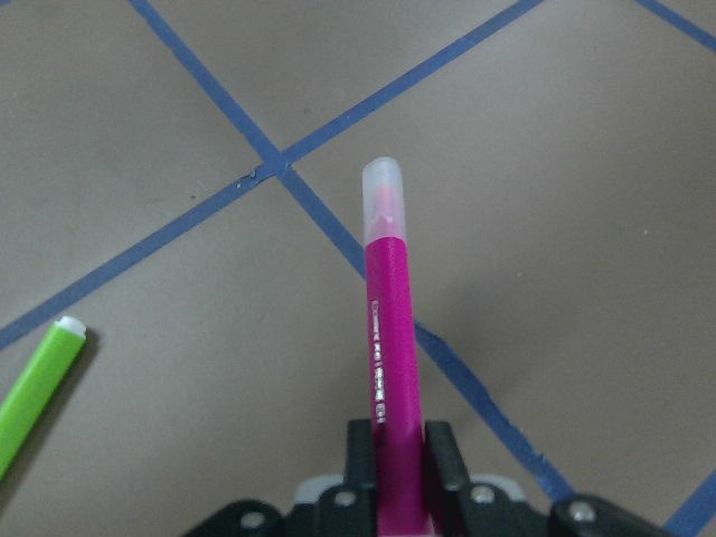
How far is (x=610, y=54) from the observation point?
293 millimetres

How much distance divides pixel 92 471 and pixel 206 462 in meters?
0.05

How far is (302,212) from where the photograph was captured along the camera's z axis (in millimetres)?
263

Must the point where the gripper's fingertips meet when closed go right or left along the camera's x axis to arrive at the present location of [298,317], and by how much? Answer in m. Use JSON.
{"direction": "left", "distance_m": 0.041}

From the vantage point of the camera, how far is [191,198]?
271 mm

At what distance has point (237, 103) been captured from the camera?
0.30m

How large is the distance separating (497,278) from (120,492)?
186 millimetres

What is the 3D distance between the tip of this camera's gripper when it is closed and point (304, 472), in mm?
65

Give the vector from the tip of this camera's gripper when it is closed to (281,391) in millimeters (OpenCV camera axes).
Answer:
(-47, -6, 64)

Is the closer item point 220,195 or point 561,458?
point 561,458

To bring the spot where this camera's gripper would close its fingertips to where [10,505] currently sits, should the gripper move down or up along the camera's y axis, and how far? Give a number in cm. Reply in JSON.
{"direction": "down", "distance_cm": 3.9}

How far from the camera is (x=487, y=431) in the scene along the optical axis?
0.21 m

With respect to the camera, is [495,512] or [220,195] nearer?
[495,512]

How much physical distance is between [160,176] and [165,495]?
0.16 metres

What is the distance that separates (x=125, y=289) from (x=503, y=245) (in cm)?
18.3

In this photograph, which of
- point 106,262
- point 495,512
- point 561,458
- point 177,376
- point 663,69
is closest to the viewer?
point 495,512

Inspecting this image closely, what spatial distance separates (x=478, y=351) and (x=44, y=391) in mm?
188

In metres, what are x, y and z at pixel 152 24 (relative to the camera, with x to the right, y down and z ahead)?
(-0.137, -0.156, 0.333)

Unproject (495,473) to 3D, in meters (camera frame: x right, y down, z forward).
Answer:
(0.051, 0.083, 0.204)

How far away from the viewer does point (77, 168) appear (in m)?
0.29

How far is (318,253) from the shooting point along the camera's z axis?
25.1cm

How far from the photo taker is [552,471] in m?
0.20

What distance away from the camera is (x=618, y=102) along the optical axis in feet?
0.91

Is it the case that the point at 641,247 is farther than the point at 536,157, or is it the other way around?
the point at 536,157

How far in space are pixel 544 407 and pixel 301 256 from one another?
0.13 m

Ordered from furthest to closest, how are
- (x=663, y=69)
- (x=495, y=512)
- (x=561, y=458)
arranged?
1. (x=663, y=69)
2. (x=561, y=458)
3. (x=495, y=512)

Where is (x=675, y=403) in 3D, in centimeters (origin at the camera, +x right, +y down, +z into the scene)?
(12.6, 5.6, 20.9)
